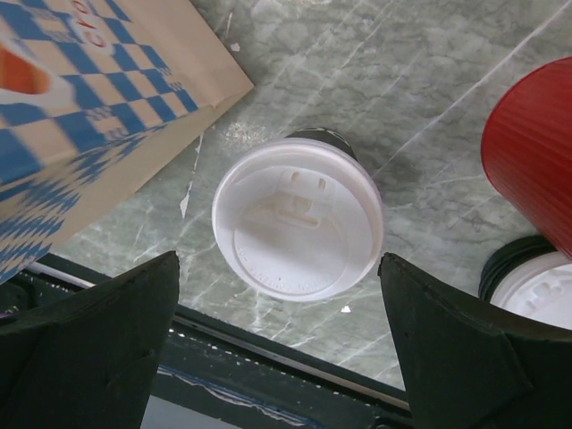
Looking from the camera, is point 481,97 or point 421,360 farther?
point 481,97

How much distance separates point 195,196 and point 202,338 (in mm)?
170

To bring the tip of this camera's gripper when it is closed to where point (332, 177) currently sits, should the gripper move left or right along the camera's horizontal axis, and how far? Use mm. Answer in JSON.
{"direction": "right", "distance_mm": 22}

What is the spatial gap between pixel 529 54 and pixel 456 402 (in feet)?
0.772

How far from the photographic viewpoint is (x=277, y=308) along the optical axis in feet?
1.140

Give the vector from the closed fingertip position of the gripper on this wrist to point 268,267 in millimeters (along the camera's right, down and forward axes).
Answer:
(-7, 10, 32)

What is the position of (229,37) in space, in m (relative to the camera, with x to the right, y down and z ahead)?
(-0.045, -0.125, 0.248)

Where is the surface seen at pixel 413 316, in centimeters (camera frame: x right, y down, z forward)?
(3.7, 3.2, 10.7)

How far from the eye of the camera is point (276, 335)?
0.363 m

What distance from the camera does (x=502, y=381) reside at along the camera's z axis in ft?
0.202

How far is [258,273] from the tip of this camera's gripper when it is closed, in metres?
0.039

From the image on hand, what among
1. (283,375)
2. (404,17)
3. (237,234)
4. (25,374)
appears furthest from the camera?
(283,375)

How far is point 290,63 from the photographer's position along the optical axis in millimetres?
249

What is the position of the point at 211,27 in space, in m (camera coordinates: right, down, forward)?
(-0.058, -0.131, 0.247)

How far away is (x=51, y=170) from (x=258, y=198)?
84 millimetres

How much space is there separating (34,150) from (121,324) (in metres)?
0.052

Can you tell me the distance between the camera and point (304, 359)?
14.74 inches

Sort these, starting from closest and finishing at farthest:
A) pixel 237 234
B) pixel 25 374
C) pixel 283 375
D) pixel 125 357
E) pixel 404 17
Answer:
pixel 25 374, pixel 125 357, pixel 237 234, pixel 404 17, pixel 283 375

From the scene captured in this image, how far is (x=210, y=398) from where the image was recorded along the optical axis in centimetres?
41.5

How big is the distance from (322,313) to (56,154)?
28.6cm

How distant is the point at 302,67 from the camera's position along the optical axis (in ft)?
0.817

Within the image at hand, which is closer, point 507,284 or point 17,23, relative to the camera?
point 17,23

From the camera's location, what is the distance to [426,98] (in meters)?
0.245

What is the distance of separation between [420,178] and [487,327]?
8.46 inches

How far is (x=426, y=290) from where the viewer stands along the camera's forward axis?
0.097m

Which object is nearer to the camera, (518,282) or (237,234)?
(237,234)

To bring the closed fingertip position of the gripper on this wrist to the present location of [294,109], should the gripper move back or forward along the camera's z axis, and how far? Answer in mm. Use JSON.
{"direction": "forward", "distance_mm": 113}
